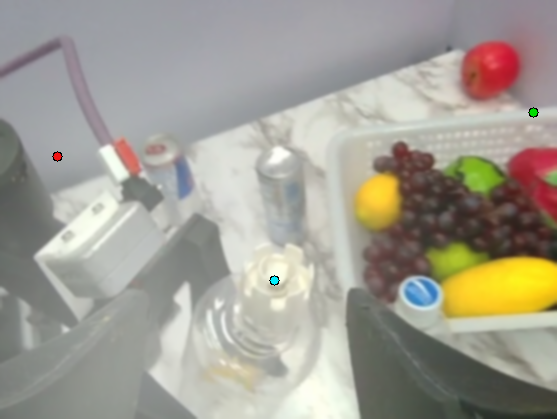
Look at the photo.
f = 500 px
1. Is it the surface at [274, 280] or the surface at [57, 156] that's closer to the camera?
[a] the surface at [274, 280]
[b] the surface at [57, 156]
a
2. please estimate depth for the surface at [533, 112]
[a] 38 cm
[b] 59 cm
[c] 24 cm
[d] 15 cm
b
